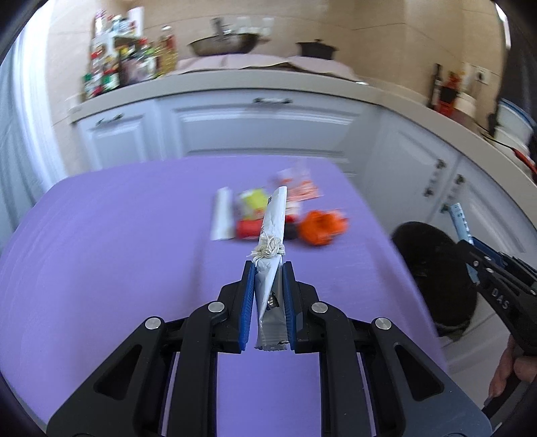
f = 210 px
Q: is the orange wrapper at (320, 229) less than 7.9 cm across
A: yes
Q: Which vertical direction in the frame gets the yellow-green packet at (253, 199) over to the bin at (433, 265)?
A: down
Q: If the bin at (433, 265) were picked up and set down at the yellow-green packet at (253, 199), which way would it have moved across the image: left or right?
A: left
